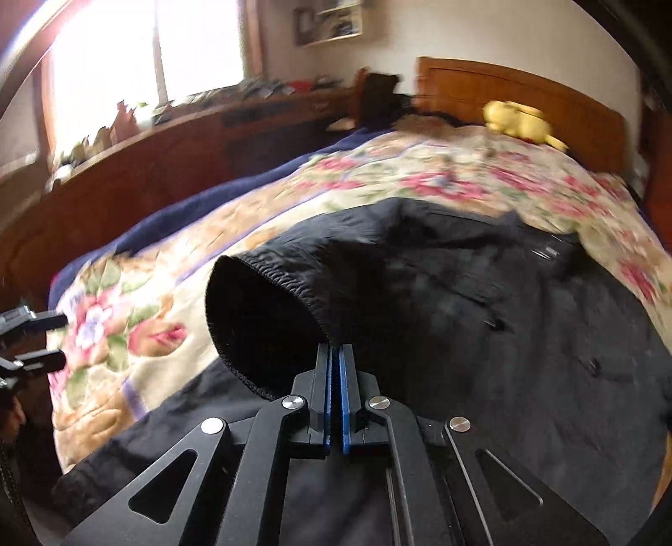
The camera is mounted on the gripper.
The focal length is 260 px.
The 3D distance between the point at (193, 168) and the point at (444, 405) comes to 109.6 centimetres.
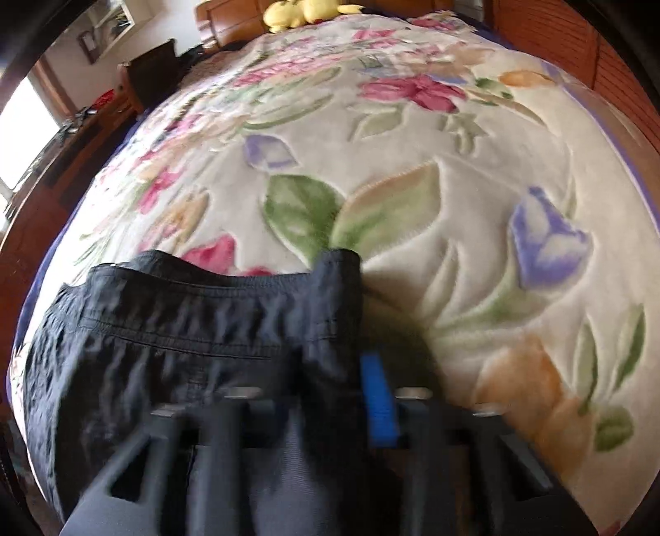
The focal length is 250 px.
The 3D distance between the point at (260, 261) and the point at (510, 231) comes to 17.4 centimetres.
